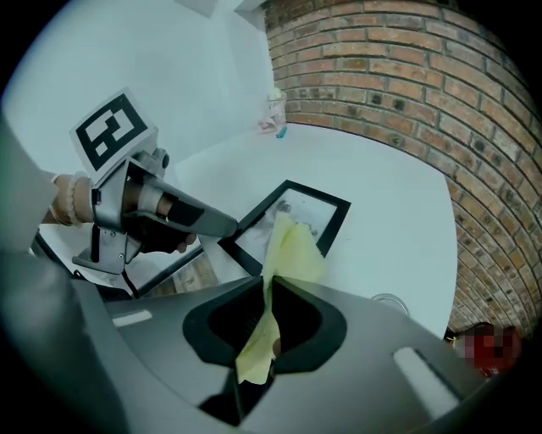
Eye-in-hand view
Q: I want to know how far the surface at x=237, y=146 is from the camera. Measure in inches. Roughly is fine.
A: 17 in.
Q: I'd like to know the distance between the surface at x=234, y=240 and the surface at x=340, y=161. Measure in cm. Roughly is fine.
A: 28 cm.
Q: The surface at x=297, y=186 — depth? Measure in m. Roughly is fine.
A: 0.20 m.
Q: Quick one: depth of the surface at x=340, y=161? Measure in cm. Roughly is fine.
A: 26 cm.
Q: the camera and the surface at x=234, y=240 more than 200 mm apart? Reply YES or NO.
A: NO.
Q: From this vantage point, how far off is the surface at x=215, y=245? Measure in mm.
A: 162 mm.
